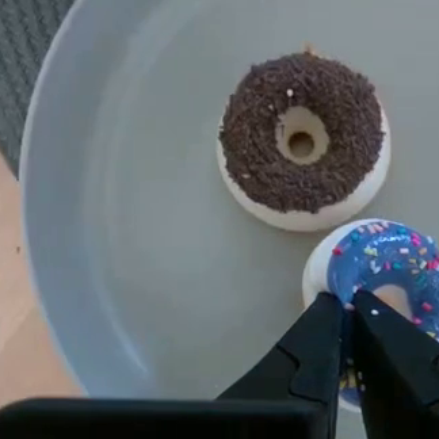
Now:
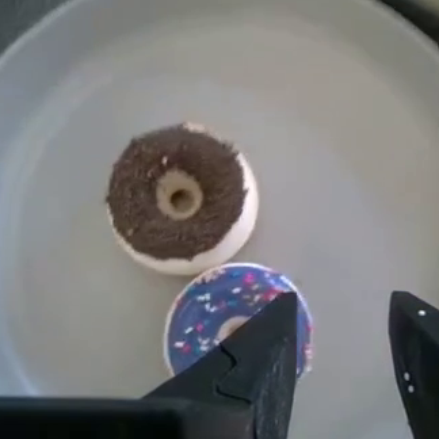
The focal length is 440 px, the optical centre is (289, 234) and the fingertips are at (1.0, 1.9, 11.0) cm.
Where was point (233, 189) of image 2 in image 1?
[369, 130]
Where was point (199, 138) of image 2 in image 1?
[329, 69]
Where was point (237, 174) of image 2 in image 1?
[374, 113]
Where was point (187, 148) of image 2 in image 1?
[316, 80]
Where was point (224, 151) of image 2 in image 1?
[358, 85]
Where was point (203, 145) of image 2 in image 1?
[334, 77]
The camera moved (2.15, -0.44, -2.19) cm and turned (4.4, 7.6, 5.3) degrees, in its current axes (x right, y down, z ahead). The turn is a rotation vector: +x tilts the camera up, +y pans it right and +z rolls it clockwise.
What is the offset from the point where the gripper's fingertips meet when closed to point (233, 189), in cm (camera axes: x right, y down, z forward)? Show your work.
Match in image 1: (369, 130)
Lens distortion: small
Without the rotation = (369, 130) rotated by (-4.4, -7.6, -5.3) degrees = (301, 162)
Shift in x = 301 - 233 = 68 px
Pixels from centre = 301 - 289 = 12 px
Depth = (focal length * move right - pixels from centre * move ahead) / shift = (440 * 2.15 - 12 * (-2.19)) / 68 = (946 - (-26.28)) / 68 = 972.28 / 68 = 14.3 cm
Right of the camera = (x - centre x) * depth / focal length = (233 - 289) * 14.3 / 440 = -1.8 cm
Down from the camera = (y - centre y) * depth / focal length = (189 - 234) * 14.3 / 440 = -1.5 cm
From the fingertips = (right, down, depth) - fingertips = (-1.8, -1.5, 14.3) - (1.0, 1.9, 11.0) = (-2.8, -3.4, 3.3) cm
Between the fingers? no
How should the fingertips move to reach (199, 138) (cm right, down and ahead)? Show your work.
Match in image 1: (329, 69)
Lens distortion: small
Without the rotation = (329, 69) rotated by (-4.4, -7.6, -5.3) degrees = (257, 106)
Shift in x = 257 - 199 = 58 px
Pixels from centre = 257 - 289 = -32 px
Depth = (focal length * move right - pixels from centre * move ahead) / shift = (440 * 2.15 - (-32) * (-2.19)) / 58 = (946 - 70.08) / 58 = 875.92 / 58 = 15.1 cm
Right of the camera = (x - centre x) * depth / focal length = (199 - 289) * 15.1 / 440 = -3.1 cm
Down from the camera = (y - centre y) * depth / focal length = (138 - 234) * 15.1 / 440 = -3.3 cm
From the fingertips = (right, down, depth) - fingertips = (-3.1, -3.3, 15.1) - (1.0, 1.9, 11.0) = (-4.1, -5.2, 4.1) cm
Between the fingers? no
